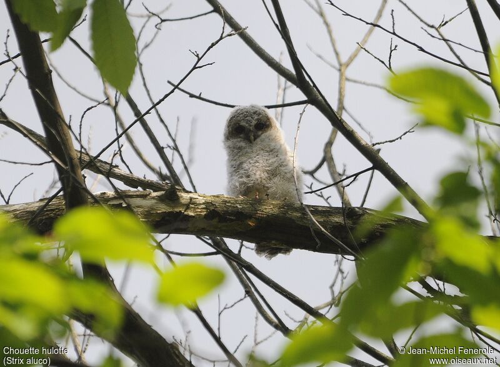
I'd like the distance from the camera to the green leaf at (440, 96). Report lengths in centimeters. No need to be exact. Somewhere near 58 centimeters.
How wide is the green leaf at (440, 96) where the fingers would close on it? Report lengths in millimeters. 43 millimeters wide.
